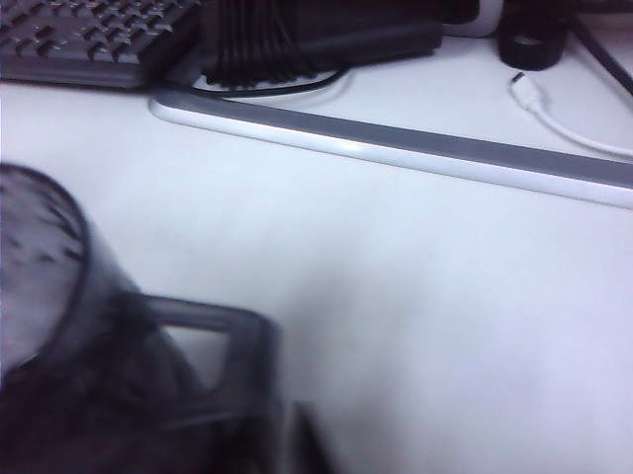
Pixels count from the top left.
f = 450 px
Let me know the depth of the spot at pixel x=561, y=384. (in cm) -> approx. 14.5 cm
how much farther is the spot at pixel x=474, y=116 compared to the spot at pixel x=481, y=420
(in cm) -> approx. 9.7 cm
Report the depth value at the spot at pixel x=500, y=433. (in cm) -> approx. 13.8 cm
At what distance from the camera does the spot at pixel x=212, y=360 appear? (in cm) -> approx. 16.5 cm
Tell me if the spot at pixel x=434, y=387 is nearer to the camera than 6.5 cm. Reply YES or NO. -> NO
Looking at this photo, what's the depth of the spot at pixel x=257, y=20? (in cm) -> approx. 27.1 cm
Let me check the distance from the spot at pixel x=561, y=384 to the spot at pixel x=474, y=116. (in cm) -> approx. 14.5 cm
